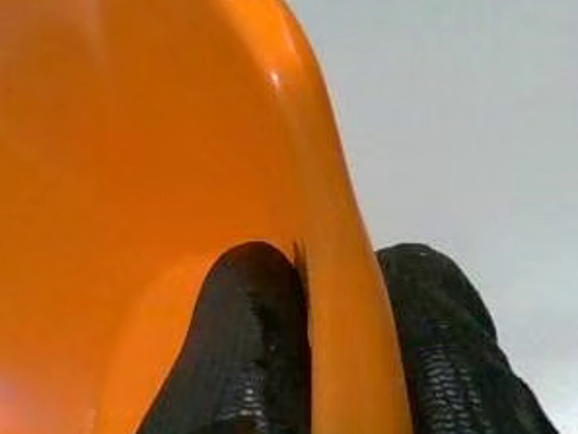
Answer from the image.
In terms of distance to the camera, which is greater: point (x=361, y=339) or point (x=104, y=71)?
Point (x=104, y=71)
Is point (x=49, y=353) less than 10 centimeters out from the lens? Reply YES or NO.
NO
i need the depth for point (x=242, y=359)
6.7 centimeters
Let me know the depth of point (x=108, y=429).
17.2 centimeters
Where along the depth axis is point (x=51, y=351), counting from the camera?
17.8 centimeters
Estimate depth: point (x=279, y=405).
6.4 centimeters
